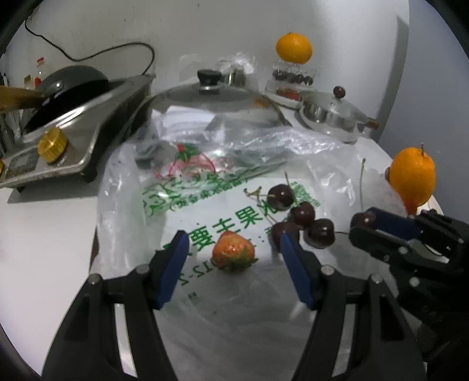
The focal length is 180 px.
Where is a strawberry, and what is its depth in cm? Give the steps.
Pixel: (233, 251)
Opposite edges: (215, 243), (251, 264)
Size in pixels = √((251 - 215)² + (264 - 243)²) = 42 px
Actual size ≈ 3.1 cm
Distance from the camera = focal length · actual size / size in pixels = 180 · 3.1 / 42 = 13.3 cm
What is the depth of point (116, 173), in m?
0.104
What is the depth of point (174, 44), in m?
0.387
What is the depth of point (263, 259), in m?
0.149
